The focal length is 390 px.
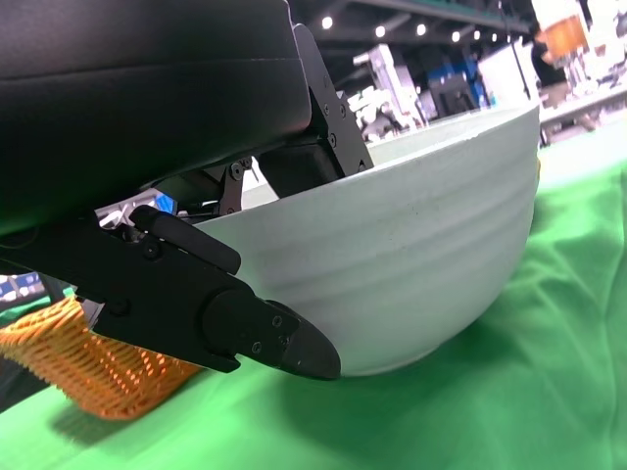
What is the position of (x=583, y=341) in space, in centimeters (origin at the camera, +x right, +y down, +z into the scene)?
(10.5, 4.2, 15.1)

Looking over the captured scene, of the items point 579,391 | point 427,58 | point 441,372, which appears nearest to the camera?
point 579,391

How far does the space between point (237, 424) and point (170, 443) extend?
0.135ft

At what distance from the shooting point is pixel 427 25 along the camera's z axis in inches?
166.74

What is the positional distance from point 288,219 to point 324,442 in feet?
0.345

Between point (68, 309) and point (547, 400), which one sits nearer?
point (547, 400)

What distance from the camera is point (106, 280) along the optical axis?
0.220ft

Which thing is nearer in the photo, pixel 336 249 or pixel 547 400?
pixel 336 249

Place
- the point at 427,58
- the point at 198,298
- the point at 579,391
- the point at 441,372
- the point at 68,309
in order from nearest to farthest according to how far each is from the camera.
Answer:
the point at 198,298, the point at 579,391, the point at 441,372, the point at 68,309, the point at 427,58

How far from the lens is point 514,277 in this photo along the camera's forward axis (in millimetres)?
224

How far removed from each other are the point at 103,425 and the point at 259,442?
0.517 feet

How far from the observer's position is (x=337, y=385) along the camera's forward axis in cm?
19.0

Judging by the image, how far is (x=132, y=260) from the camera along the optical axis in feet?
0.228

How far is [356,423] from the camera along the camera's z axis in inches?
6.18

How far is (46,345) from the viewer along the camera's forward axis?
21.7cm

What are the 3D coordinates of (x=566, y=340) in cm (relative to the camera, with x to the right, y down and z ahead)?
(10.1, 4.3, 15.5)

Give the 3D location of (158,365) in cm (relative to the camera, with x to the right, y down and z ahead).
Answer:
(-11.1, 8.9, 26.1)

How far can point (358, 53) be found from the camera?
445.6 cm

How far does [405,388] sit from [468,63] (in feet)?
15.808

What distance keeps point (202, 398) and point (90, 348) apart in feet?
0.242

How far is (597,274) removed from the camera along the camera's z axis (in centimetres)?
19.4

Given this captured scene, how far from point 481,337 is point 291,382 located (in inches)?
4.04

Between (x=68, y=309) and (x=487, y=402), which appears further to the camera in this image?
(x=68, y=309)
